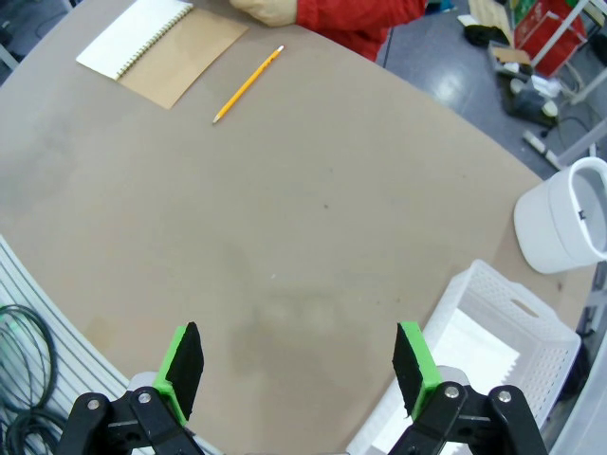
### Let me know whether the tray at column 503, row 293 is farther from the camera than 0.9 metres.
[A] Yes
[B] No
B

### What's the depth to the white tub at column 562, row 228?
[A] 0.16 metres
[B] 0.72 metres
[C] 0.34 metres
C

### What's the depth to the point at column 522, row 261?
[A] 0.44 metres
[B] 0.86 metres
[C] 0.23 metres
A

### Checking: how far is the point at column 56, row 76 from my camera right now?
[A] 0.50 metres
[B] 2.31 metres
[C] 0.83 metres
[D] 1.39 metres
A

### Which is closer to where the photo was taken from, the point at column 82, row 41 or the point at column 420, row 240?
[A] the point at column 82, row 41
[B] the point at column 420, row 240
B

